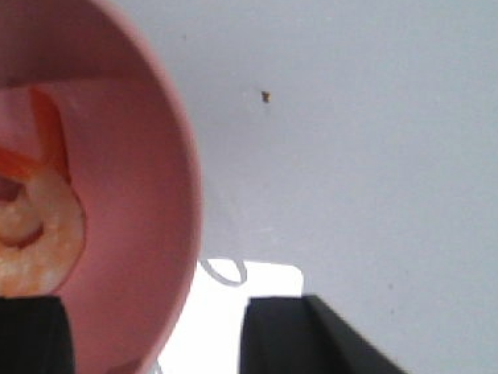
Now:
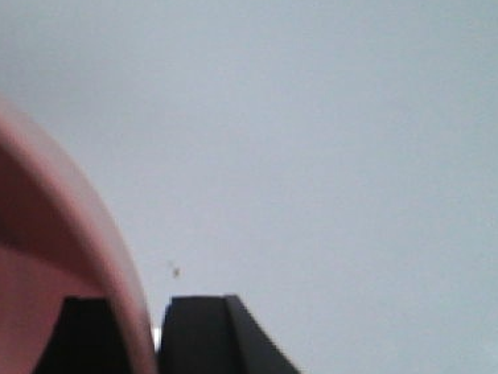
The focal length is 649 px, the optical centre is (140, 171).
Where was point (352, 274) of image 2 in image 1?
out of view
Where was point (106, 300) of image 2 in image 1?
on the gripper
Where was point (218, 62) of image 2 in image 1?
out of view
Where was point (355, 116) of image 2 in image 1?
out of view
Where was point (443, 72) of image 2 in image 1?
out of view
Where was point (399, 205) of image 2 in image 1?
out of view
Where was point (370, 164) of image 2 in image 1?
out of view
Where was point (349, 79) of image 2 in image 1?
out of view
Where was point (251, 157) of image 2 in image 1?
out of view
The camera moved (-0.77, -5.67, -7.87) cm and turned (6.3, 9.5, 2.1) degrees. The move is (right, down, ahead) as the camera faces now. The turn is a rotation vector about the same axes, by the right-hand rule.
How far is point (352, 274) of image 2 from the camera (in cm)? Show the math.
Match in image 1: out of view, so can't triangulate
Depth by eye ≈ 32.5 cm
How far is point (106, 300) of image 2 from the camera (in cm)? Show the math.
Match in image 1: it moves with the camera, so can't triangulate
Depth by eye ≈ 10.7 cm
